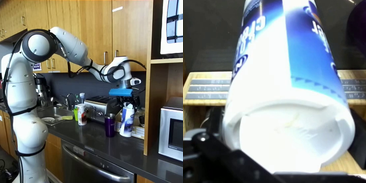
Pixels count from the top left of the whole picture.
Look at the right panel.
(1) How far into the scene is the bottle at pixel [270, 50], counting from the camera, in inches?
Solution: 6.0 inches
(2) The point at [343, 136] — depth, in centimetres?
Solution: 14.4 centimetres
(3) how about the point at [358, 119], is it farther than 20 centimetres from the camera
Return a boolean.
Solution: false
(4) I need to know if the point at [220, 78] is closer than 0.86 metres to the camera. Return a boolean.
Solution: true
